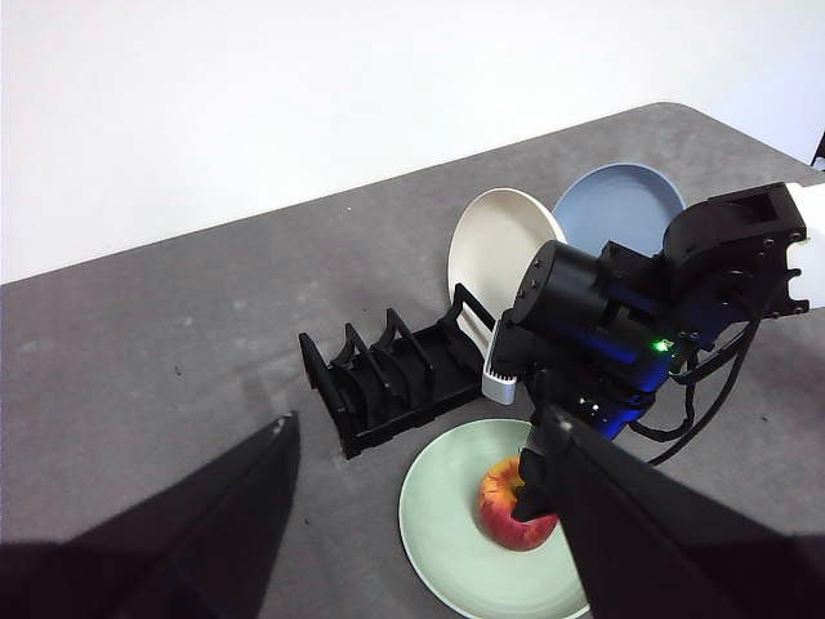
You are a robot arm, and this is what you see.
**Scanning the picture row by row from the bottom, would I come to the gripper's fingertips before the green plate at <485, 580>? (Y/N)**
N

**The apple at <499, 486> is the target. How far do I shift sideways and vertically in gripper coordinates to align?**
6.6 cm right, 24.7 cm down

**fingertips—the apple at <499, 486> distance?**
39.7 cm

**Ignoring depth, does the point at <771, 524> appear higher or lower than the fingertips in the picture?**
lower

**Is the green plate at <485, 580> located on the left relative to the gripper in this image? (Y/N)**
N

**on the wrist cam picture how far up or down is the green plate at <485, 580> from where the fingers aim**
32.3 cm down

